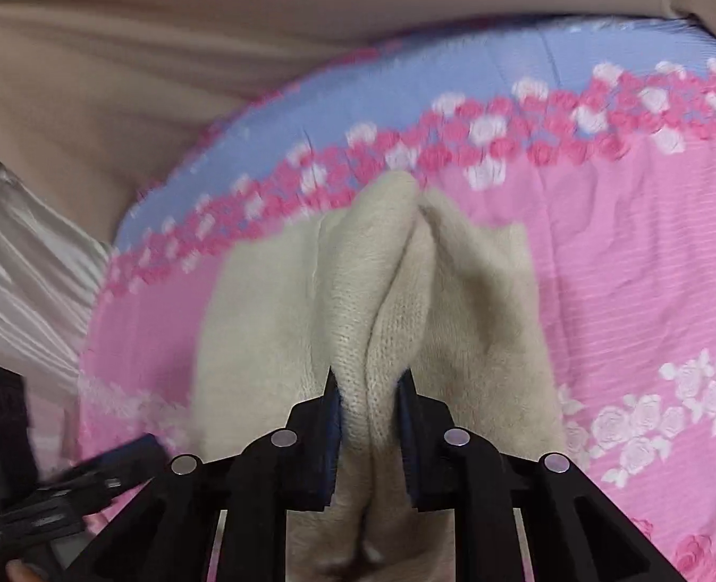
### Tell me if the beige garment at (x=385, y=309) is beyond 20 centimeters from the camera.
Nope

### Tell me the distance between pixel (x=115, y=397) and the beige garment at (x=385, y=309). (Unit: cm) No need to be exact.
51 centimeters

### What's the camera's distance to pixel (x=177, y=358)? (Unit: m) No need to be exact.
0.35 meters

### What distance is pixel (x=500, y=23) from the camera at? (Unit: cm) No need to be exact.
32 centimeters

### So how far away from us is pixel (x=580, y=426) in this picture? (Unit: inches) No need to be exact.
6 inches

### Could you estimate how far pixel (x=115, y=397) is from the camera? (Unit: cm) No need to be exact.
40 centimeters

